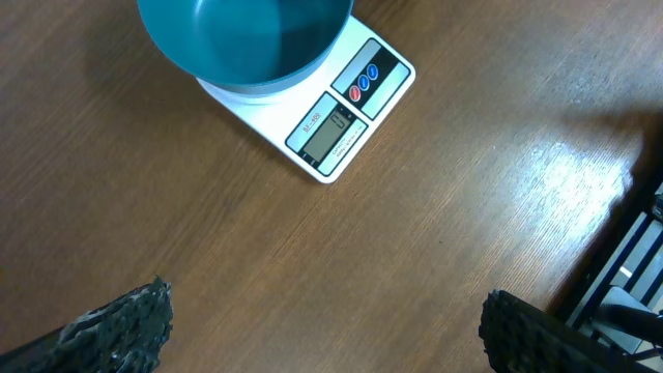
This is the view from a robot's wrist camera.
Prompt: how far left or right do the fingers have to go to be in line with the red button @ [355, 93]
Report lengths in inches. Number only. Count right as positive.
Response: 0.9

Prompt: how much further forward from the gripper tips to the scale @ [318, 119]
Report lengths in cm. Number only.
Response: 25.6

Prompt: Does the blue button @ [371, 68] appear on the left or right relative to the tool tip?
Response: right

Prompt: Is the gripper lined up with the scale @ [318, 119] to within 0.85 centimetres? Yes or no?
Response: No.

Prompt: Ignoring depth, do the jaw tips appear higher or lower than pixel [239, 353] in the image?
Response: Higher.

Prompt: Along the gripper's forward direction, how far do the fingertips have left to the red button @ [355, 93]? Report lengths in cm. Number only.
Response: 27.2

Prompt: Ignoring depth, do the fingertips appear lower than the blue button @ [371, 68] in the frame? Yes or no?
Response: Yes.

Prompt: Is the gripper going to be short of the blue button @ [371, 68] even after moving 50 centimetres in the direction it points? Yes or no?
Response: No.

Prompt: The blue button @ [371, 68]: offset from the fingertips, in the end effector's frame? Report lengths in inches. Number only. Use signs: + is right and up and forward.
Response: (1.6, 1.2, 11.3)

